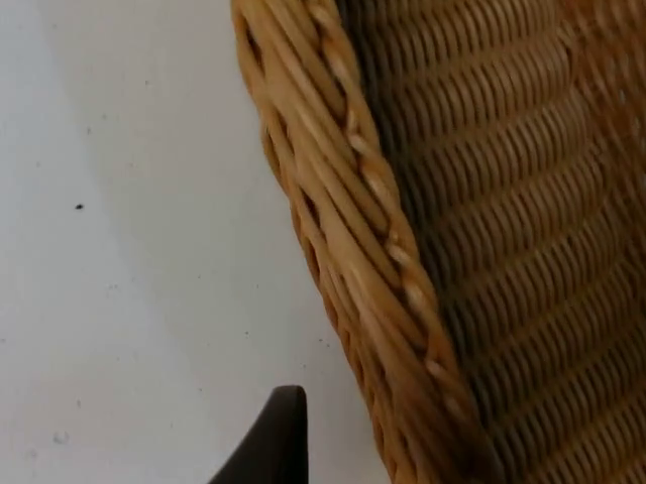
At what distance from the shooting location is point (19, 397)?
157mm

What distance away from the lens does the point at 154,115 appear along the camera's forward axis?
0.185 m

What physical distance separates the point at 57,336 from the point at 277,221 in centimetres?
7.4

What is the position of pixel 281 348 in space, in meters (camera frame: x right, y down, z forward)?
(-0.015, 0.030, 0.197)

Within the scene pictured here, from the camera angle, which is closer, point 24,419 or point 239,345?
point 24,419

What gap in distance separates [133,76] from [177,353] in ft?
0.269

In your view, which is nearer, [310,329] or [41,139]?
[41,139]

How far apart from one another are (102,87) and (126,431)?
0.097m

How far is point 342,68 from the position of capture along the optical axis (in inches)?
5.57

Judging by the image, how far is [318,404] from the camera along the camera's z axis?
0.201 meters

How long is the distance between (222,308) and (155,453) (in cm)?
4.5

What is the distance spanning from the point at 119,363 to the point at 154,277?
2.6 cm

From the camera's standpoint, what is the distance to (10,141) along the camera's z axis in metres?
0.163

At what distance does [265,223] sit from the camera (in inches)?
7.85

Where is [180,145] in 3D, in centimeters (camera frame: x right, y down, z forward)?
(-4.4, -3.3, 18.7)

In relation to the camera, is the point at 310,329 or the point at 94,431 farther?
the point at 310,329

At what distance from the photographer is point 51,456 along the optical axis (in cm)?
15.9

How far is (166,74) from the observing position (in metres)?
0.188

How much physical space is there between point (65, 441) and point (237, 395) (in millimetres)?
49

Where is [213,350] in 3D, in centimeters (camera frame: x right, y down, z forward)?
(-3.4, 2.9, 18.5)

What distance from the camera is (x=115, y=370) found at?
6.69 inches
